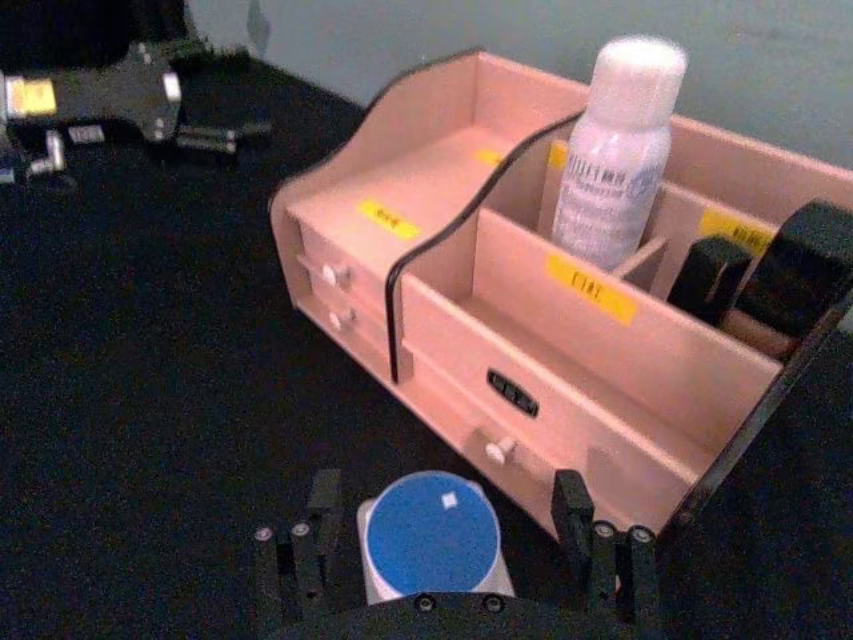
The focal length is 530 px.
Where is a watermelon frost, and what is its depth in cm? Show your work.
Pixel: (429, 544)
Edges: (358, 540), (500, 532)
Size in pixels = sqrt((500 - 358)^2 + (540 - 532)^2) = 142 px
Real size ≈ 5.6 cm
Distance from the camera = focal length * real size / size in pixels = 530 * 5.6 / 142 = 20.9 cm
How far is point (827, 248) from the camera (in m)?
0.188
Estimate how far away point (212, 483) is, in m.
0.282
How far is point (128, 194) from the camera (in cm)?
50.0
